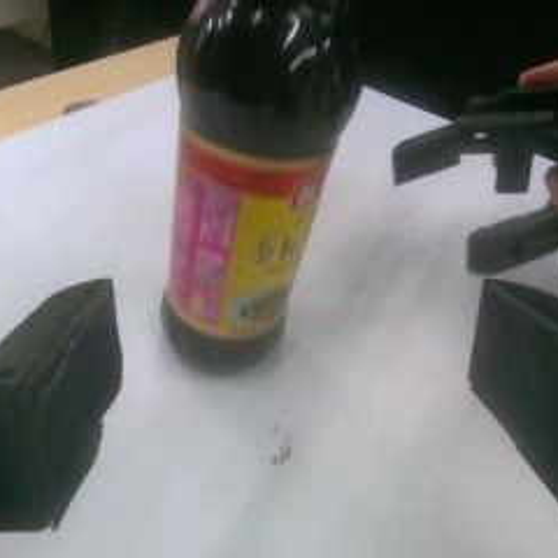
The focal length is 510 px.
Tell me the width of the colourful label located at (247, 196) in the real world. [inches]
About 2.1 in.

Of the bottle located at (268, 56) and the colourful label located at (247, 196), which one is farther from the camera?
That's the colourful label.

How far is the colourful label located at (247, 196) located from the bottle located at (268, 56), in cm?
Around 4.9 cm.

